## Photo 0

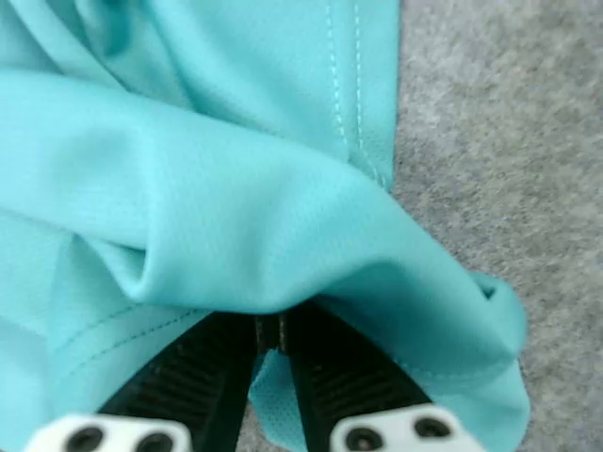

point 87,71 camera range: 0.10 m
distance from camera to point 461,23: 0.10 m
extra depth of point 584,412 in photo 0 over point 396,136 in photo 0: 0.03 m
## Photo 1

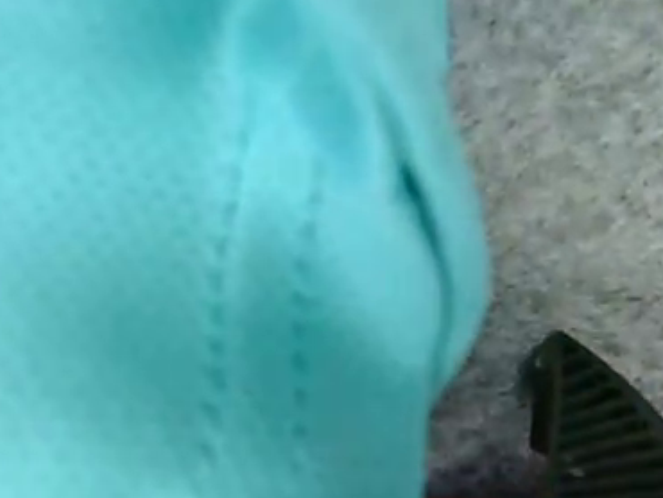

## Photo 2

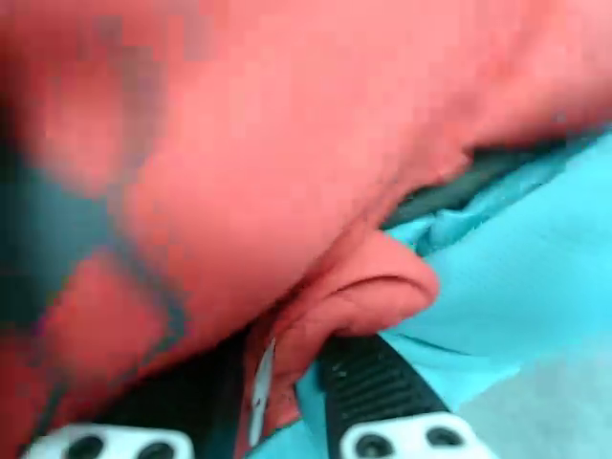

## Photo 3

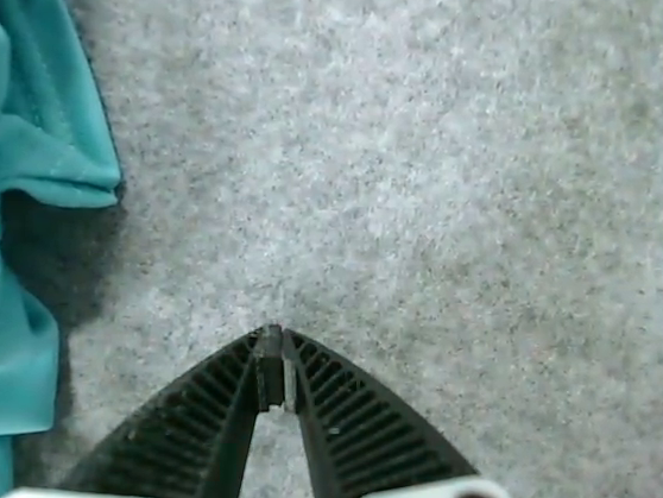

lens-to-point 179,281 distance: 0.13 m
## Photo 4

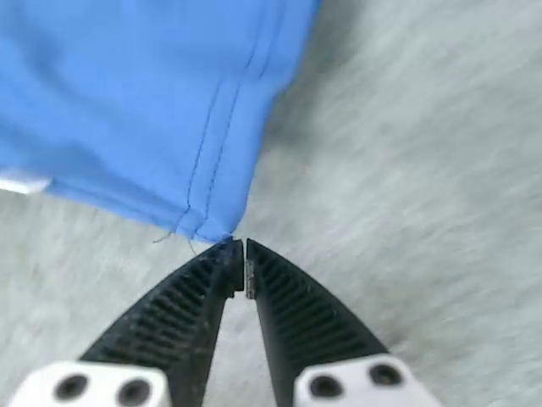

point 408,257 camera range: 0.21 m
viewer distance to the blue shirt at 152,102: 0.16 m
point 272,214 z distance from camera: 0.19 m
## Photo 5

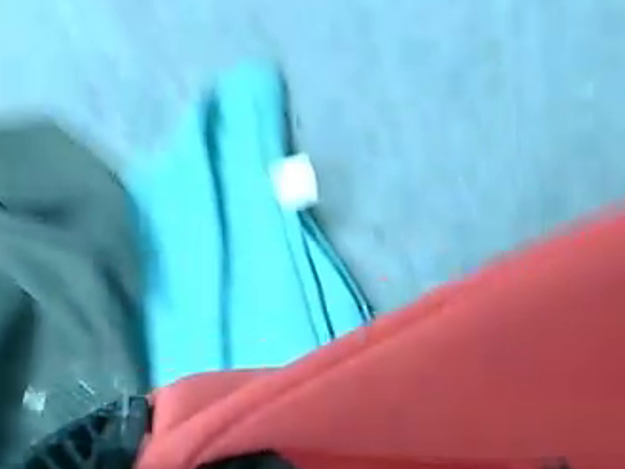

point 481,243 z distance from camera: 0.37 m
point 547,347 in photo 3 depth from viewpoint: 0.14 m
